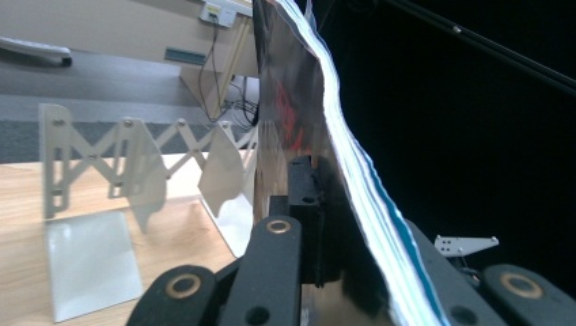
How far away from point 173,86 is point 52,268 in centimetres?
192.3

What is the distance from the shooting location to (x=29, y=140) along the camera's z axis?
1209mm

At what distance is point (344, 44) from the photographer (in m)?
1.581

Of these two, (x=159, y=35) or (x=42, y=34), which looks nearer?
(x=42, y=34)

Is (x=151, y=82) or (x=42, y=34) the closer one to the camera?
(x=42, y=34)

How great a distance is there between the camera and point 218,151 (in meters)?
0.441

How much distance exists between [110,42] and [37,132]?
0.504m

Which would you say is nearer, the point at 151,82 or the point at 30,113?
the point at 30,113

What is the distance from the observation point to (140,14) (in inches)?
52.10

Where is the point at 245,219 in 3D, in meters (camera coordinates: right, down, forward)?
(-0.074, 0.100, 0.514)

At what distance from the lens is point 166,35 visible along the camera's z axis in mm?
1444

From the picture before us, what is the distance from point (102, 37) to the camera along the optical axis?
1307 millimetres

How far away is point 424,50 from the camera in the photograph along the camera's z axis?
1.238m

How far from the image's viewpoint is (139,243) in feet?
1.303

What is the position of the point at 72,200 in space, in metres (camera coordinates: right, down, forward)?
(-0.297, 0.053, 0.404)

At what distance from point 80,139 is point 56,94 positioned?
5.058 ft

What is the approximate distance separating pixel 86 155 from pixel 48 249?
0.390 ft
